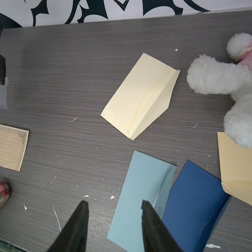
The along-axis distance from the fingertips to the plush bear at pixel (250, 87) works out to 21 cm.
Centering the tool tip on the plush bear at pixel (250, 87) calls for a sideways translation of 25 cm to the right.
